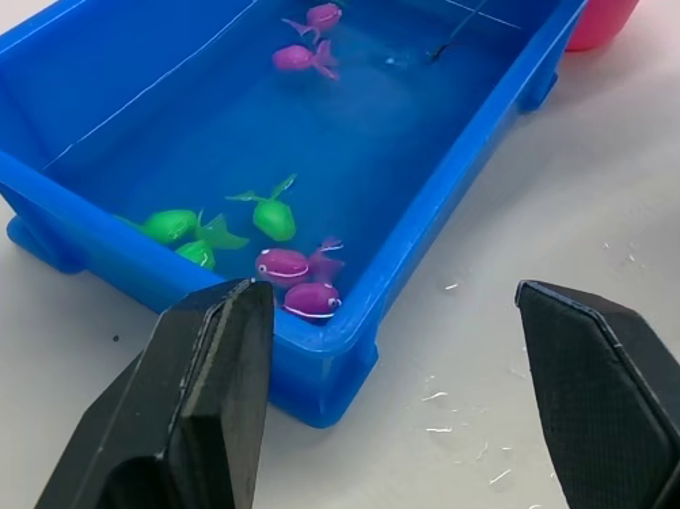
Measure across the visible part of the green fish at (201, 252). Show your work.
Real span ≈ 1.5 cm
Endpoints: (184, 244), (214, 259)
Span in pixels = √((214 - 184)² + (259 - 244)²) = 34 px
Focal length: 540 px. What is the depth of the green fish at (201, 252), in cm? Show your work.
Distance from the camera = focal length × real span / span in pixels = 540 × 1.5 / 34 = 23.8 cm
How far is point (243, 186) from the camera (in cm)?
26.5
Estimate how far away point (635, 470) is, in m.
0.063
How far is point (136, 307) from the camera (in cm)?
23.1
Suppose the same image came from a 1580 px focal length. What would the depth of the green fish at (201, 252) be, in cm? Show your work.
Distance from the camera = focal length × real span / span in pixels = 1580 × 1.5 / 34 = 69.7 cm
